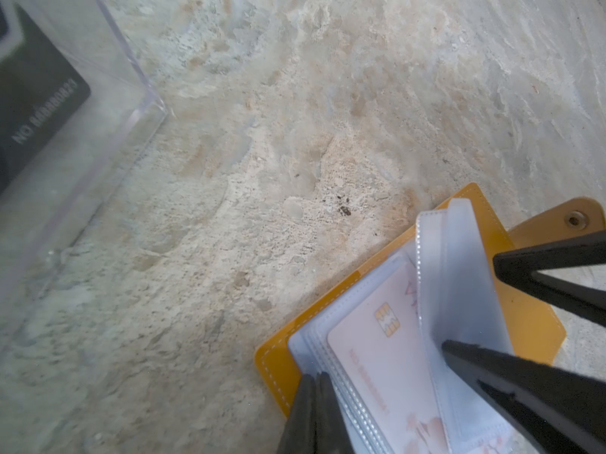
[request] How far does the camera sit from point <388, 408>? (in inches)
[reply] 4 inches
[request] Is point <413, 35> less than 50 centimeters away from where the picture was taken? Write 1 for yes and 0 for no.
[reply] 1
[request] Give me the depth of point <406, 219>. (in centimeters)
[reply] 14 centimeters
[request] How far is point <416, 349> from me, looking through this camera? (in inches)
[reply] 4 inches
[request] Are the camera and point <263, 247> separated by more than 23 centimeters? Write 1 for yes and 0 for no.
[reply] 0
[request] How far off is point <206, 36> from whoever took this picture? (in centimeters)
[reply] 14 centimeters
